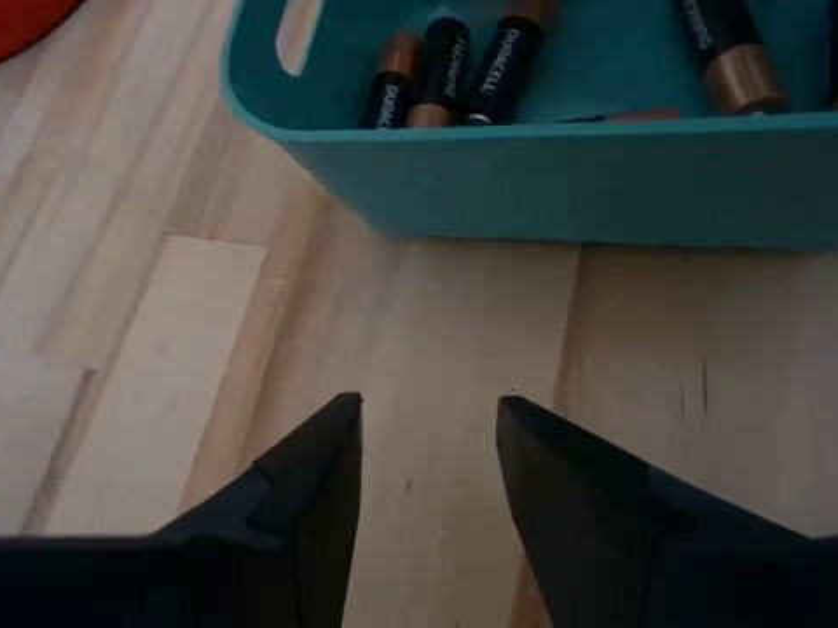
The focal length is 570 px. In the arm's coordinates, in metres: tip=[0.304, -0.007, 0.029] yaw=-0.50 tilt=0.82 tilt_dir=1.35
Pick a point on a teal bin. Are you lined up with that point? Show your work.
Teal bin: pixel (547, 166)
Spot straight below the gripper: (458, 454)
Error right in the image ≈ 0.028 m
Error up in the image ≈ 0.040 m
Image right, in the arm's axes = (cos(yaw), sin(yaw)) = (cos(-0.50), sin(-0.50)) = (0.878, -0.479)
Image up, in the arm's axes = (-sin(yaw), cos(yaw)) = (0.479, 0.878)
Move = error right · image right + error up · image up = 0.028 · (0.878, -0.479) + 0.040 · (0.479, 0.878) = (0.044, 0.022) m
Target = tip + move = (0.304, -0.007) + (0.044, 0.022) = (0.348, 0.015) m
Length of the move = √(0.044² + 0.022²) = 0.049 m
Lined up (within 0.02 m)? 0.049 ≥ 0.02, so no
